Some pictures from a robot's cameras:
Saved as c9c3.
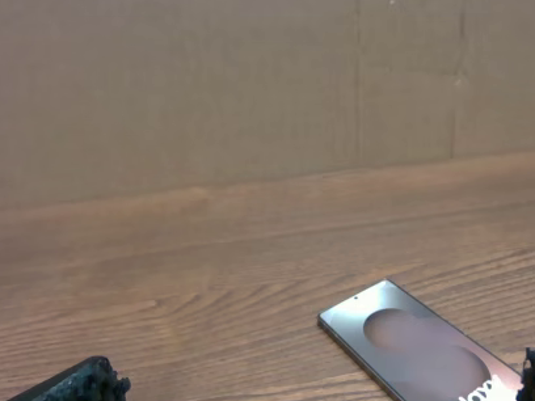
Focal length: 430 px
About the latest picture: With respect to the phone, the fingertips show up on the left side of the frame.
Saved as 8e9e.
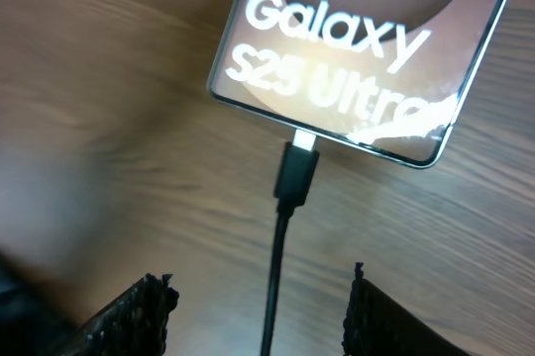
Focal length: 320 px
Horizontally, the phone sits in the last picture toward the right.
